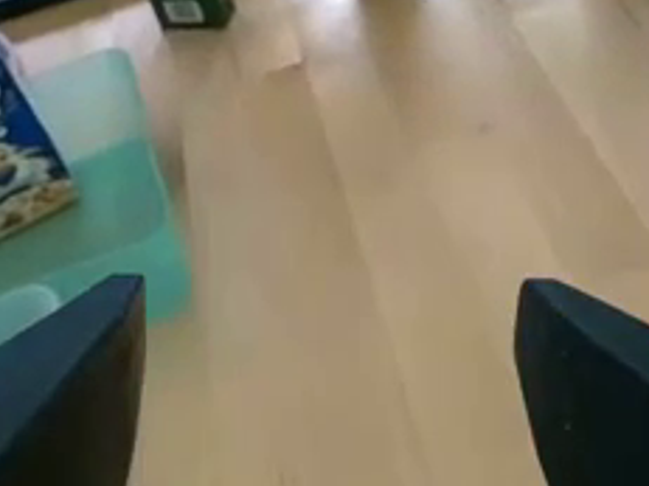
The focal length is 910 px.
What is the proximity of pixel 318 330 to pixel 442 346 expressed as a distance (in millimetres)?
65

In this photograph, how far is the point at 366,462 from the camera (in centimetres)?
42.6

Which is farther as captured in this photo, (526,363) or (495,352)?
(495,352)

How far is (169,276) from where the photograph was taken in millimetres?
487

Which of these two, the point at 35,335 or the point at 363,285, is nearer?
the point at 35,335

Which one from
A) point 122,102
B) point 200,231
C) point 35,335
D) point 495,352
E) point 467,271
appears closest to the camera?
point 35,335

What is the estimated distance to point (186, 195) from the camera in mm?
568

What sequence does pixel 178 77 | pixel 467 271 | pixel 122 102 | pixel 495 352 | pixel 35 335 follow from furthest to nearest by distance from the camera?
pixel 178 77 → pixel 122 102 → pixel 467 271 → pixel 495 352 → pixel 35 335

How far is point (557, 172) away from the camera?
1.689 ft

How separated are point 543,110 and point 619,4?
0.11 metres

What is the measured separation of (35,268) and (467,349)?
0.885 feet

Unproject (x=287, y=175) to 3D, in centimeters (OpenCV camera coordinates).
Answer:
(-2.4, -4.2, 56.0)

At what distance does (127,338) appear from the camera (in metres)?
0.10

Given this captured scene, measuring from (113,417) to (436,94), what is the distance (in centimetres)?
51.0

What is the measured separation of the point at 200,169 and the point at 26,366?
50.9 centimetres

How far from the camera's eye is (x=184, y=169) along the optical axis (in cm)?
58.5

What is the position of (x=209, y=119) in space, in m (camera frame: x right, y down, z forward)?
(-0.080, -0.085, 0.612)

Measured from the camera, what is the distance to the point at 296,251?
519 millimetres

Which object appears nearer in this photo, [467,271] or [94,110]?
[467,271]

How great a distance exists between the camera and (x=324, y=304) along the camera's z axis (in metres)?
0.49

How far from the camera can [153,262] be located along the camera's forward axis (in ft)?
1.55

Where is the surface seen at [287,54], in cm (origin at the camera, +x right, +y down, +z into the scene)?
(-2.7, -13.5, 64.1)

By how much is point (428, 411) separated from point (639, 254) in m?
0.13
